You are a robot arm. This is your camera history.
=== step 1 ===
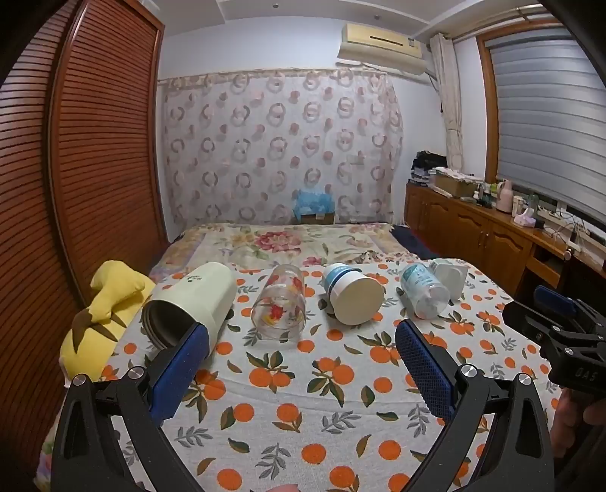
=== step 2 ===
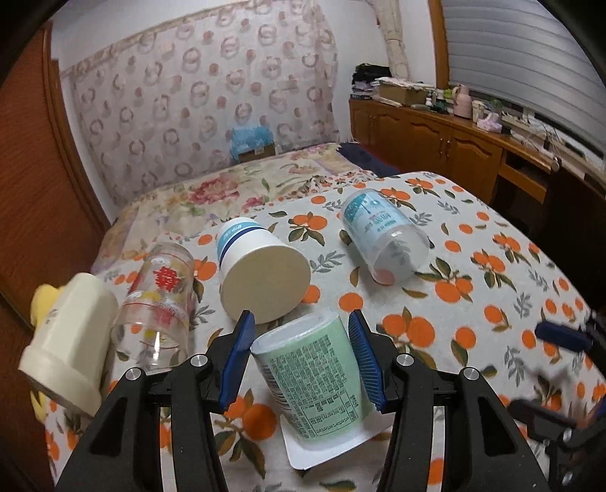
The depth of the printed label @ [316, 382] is eight centimetres.
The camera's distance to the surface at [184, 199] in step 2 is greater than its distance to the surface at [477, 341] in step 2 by eighty-nine centimetres.
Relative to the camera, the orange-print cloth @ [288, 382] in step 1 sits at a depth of twenty-two centimetres.
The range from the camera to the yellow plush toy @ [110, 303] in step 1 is forty centimetres.
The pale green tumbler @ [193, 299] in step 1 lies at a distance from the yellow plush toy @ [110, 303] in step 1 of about thirty-nine centimetres.
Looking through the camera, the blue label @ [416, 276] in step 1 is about thirty-two centimetres away.
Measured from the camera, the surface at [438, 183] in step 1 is one hundred sixty-nine centimetres away.
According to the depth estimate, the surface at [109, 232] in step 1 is seventy centimetres from the camera.
